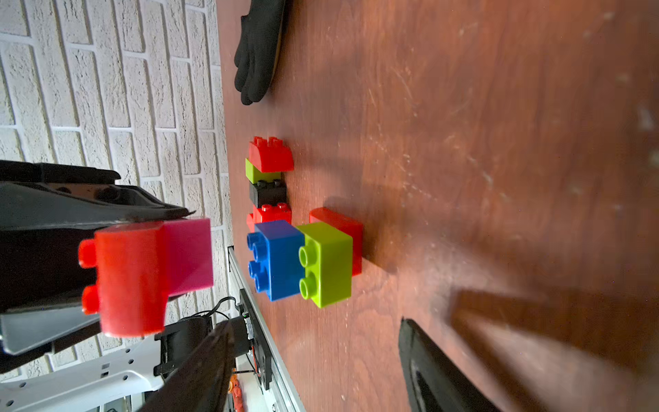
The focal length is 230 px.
Input: Which is nearest the camera out of the spot at (441,273) and the spot at (388,247)?
A: the spot at (388,247)
B: the spot at (441,273)
Output: B: the spot at (441,273)
Input: How far does the camera sit from the spot at (395,251)?
A: 24.6 centimeters
B: 114.8 centimeters
C: 11.4 centimeters
D: 53.1 centimeters
Output: C: 11.4 centimeters
Input: What distance is the spot at (202,142) from the camera at?
A: 35.3 centimeters
B: 62.6 centimeters
Output: B: 62.6 centimeters
Input: From the camera, how far is the spot at (418,279)?
A: 10.3 centimeters
B: 6.5 centimeters
Output: A: 10.3 centimeters
Input: please estimate depth for the spot at (168,368)
A: 36.8 centimeters
B: 54.7 centimeters
C: 81.2 centimeters
Output: A: 36.8 centimeters
Input: How far into the scene is the spot at (113,386), counting from the camera?
A: 33.8 centimeters
B: 10.6 centimeters
C: 6.0 centimeters
D: 18.9 centimeters
Output: A: 33.8 centimeters
